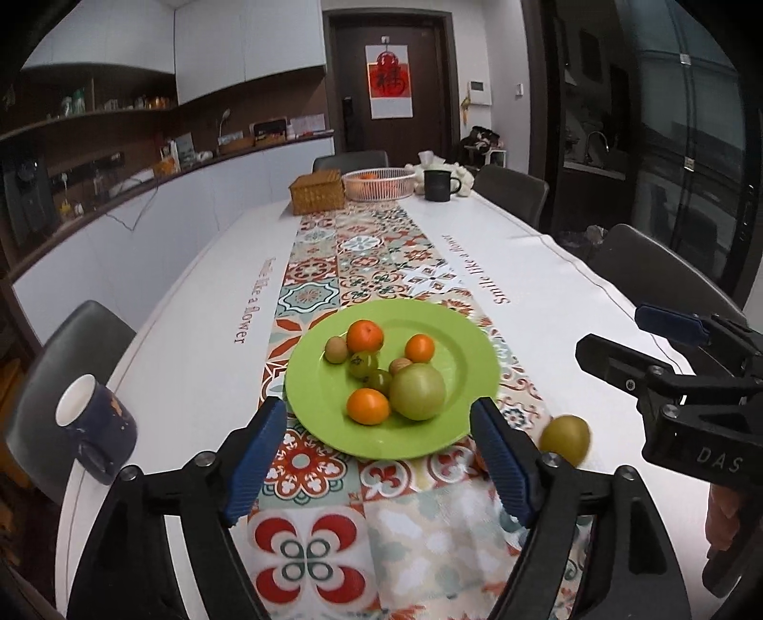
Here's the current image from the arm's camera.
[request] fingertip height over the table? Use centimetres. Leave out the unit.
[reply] 12.7
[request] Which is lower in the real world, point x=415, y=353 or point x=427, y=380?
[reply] point x=415, y=353
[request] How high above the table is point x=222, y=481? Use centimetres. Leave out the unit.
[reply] 16.2
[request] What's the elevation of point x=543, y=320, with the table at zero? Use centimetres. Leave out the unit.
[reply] 0.0
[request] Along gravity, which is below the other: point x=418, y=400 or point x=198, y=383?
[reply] point x=198, y=383
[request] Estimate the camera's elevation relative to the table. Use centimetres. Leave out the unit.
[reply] 23.5
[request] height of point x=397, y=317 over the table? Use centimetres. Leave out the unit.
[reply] 1.6
